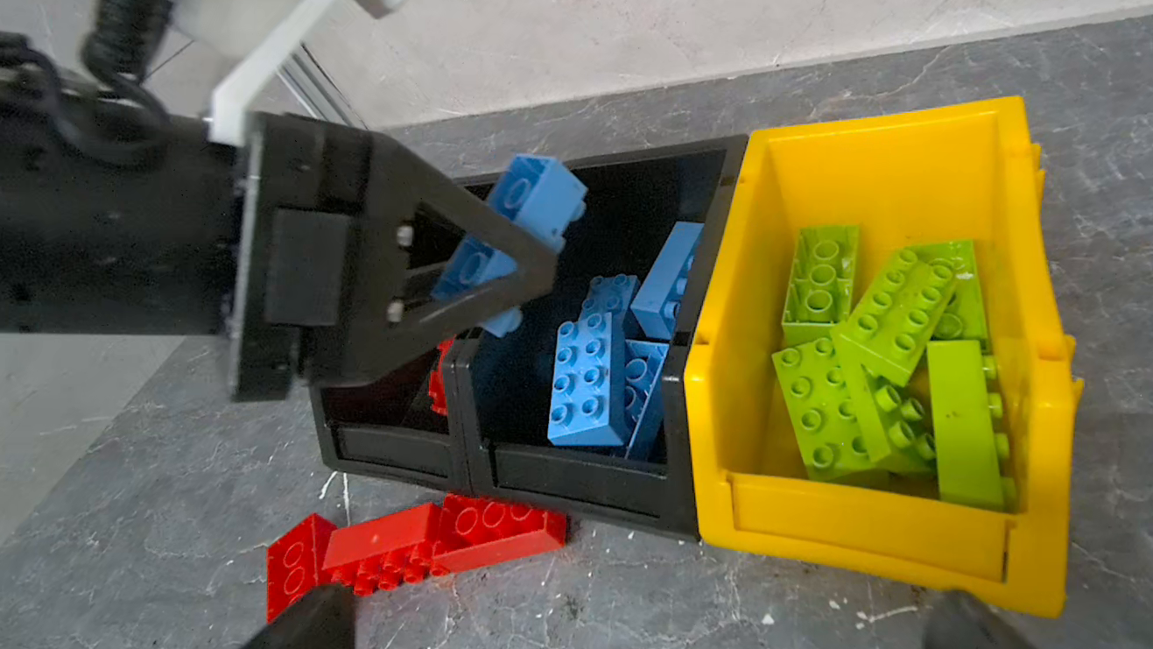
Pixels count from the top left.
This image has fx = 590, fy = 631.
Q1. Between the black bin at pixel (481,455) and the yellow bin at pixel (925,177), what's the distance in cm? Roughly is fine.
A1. 24

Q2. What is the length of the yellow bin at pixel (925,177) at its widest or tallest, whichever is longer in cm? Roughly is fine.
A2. 18

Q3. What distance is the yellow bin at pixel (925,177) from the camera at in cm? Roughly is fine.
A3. 28

